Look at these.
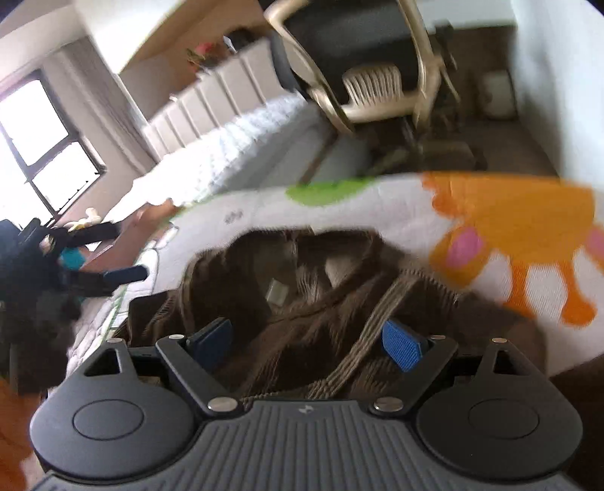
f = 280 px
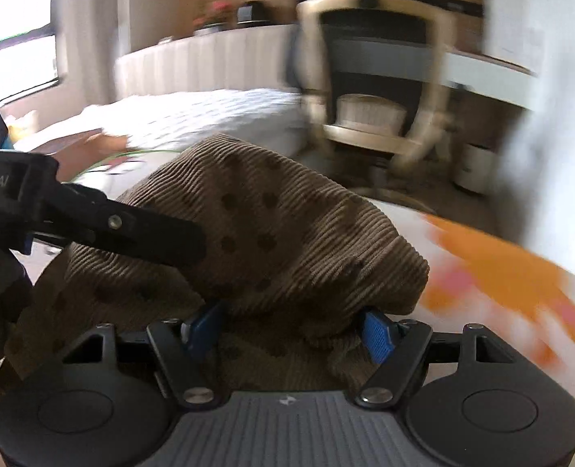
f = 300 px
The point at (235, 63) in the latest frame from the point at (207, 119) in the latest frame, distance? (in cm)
73.5
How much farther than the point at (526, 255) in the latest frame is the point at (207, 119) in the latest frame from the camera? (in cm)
54.1
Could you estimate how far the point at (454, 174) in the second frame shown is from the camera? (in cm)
152.0
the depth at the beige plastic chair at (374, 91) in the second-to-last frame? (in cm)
78.0
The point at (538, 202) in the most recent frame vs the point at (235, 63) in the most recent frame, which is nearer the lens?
point at (538, 202) in the most recent frame
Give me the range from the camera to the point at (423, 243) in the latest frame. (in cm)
23.6
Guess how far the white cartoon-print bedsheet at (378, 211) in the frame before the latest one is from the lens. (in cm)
24.9
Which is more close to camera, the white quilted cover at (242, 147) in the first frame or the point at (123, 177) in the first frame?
white quilted cover at (242, 147) in the first frame
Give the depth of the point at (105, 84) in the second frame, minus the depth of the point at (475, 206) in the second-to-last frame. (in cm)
189.4
